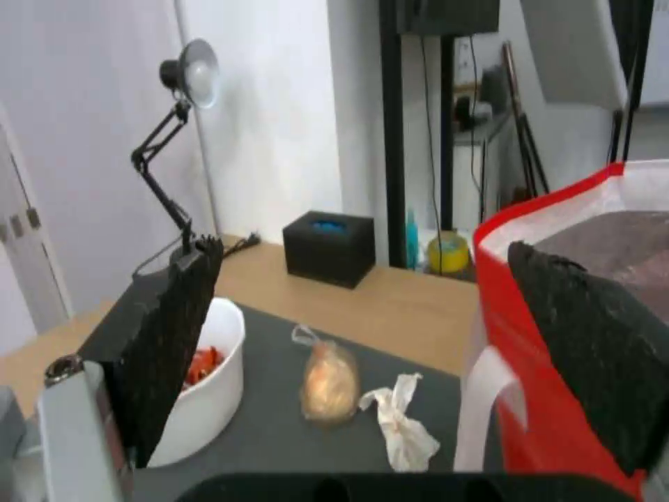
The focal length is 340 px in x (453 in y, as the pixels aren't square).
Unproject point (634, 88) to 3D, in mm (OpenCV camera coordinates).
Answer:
(1487, -598, 1690)

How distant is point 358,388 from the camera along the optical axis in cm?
50.2

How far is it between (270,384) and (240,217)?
2.156 feet

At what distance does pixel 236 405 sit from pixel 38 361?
494 mm

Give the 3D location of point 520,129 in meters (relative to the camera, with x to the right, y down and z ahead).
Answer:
(1.278, -0.621, 2.342)

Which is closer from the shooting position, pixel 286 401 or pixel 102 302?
pixel 286 401

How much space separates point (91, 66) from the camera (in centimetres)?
92.9

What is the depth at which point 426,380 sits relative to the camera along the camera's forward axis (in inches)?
21.36

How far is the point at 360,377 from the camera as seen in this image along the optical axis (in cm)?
56.4

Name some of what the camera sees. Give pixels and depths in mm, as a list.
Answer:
- lump bag [327,380]: 489 mm
- bowl [216,377]: 461 mm
- tissue [404,420]: 451 mm

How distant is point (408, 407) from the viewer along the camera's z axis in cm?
50.5

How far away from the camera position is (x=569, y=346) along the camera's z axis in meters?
0.094

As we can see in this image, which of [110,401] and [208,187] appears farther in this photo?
[208,187]

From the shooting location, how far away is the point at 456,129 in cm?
184.8

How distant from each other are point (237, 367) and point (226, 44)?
2.417 ft

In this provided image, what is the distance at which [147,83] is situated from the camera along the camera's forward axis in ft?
3.410

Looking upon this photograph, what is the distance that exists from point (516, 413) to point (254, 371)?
48.8 centimetres

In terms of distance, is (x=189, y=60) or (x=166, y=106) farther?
(x=166, y=106)
